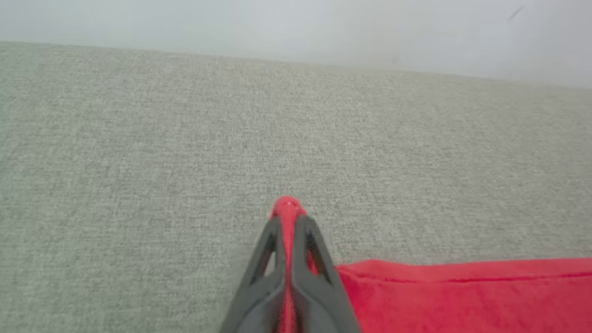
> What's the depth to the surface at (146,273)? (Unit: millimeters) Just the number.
118
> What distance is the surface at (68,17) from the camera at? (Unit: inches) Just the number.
13.7
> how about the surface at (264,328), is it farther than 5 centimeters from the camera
Yes.
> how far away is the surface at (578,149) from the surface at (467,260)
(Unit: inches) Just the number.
5.3
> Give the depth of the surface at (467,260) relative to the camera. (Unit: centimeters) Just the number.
14.2
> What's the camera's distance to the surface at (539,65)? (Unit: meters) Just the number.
0.467
